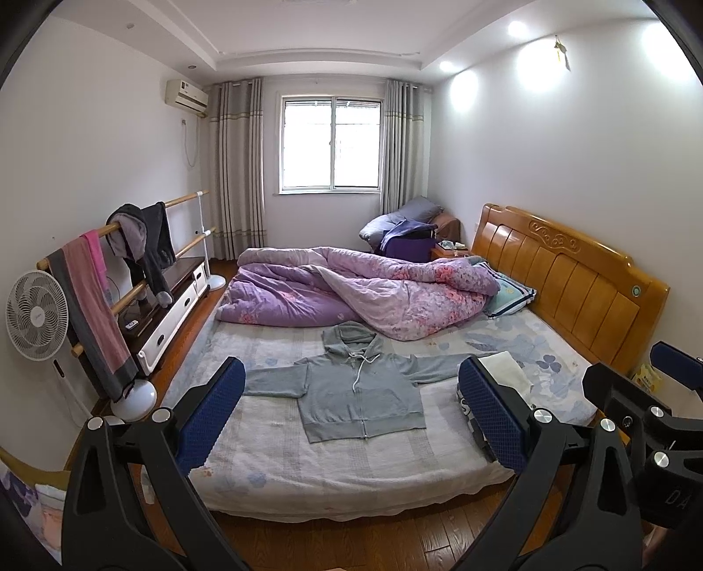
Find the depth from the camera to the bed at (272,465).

0.66 m.

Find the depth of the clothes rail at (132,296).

1.34 m.

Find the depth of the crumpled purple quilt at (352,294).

1.45 m.

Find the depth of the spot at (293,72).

2.57 m.

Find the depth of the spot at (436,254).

2.63 m.

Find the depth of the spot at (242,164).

3.06 m.

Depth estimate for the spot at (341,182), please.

3.58 m.

